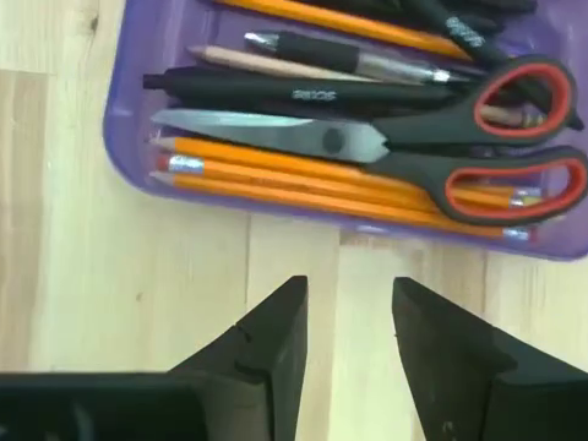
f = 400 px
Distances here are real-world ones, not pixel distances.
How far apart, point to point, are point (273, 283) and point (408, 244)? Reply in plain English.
The straight-line distance between point (273, 283) and point (408, 244) is 2.8 inches.
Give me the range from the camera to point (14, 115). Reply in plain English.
Along the camera's viewing axis, point (14, 115) is 7.3 inches out.
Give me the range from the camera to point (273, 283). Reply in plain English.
Point (273, 283) has a depth from the camera of 7.7 inches.
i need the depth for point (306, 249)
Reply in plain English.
The camera sees point (306, 249) at a depth of 7.7 inches.
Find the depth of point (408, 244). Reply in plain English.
The estimated depth of point (408, 244) from the camera is 7.9 inches.
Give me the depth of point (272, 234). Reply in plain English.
From where the picture was taken, point (272, 234) is about 7.7 inches away.
